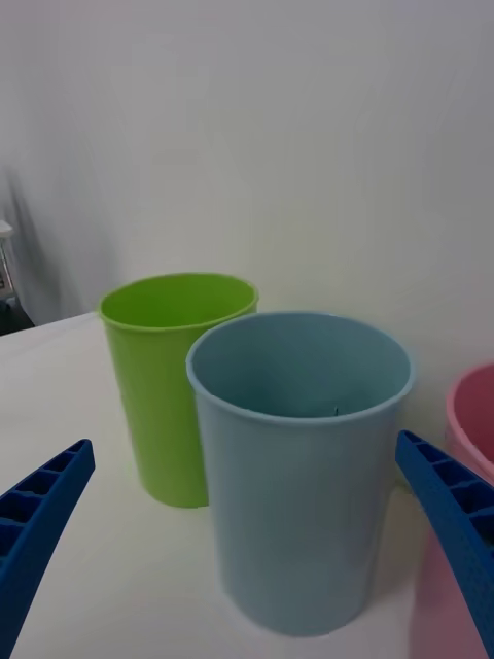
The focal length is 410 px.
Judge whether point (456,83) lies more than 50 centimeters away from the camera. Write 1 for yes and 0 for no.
0
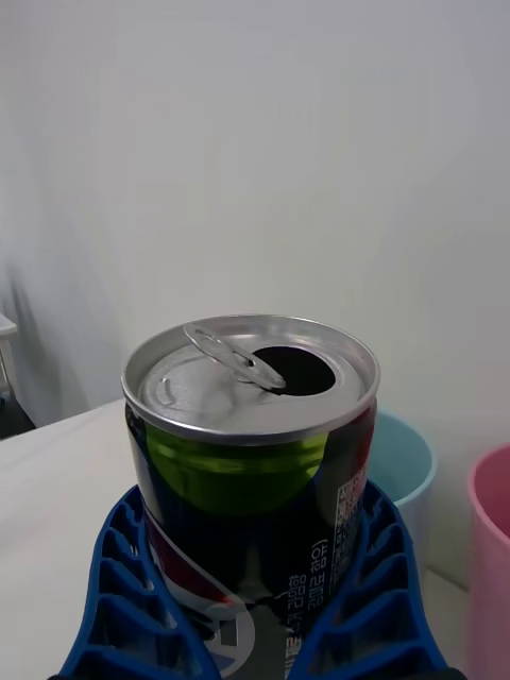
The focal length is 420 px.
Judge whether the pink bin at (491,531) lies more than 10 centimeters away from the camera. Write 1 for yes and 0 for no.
1
